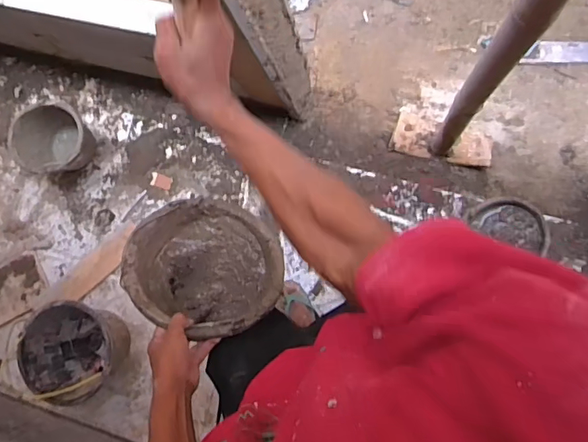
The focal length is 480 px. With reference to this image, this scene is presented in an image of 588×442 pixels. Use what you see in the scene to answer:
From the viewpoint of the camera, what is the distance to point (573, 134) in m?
1.448

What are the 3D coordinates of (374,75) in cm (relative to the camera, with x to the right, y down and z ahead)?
(26.0, -47.2, 155.8)

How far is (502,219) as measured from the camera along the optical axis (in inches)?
49.59

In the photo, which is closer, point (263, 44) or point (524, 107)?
point (263, 44)

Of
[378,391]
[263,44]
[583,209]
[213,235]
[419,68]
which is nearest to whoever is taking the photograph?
[378,391]

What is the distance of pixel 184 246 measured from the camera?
2.777 feet

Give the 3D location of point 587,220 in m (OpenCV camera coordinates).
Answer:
(0.846, -0.001, 1.389)

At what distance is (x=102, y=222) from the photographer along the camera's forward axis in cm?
153.7

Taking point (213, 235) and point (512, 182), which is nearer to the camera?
point (213, 235)

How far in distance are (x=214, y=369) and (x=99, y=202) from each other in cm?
99.6

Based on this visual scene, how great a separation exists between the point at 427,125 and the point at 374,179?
0.227m

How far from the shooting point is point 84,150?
155.6 cm

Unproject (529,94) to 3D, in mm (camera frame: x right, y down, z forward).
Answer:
(727, -388, 1486)

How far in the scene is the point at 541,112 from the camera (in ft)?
4.833

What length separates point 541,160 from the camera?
1412 millimetres

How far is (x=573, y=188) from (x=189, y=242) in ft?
3.659

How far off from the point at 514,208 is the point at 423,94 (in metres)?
0.487

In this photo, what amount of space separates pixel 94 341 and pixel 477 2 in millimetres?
1607

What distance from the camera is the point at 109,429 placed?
1.490 metres

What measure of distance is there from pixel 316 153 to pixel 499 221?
0.544 meters

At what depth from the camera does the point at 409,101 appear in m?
1.512

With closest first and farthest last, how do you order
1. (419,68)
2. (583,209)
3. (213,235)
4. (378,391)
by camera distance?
(378,391)
(213,235)
(583,209)
(419,68)

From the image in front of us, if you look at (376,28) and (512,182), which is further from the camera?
(376,28)
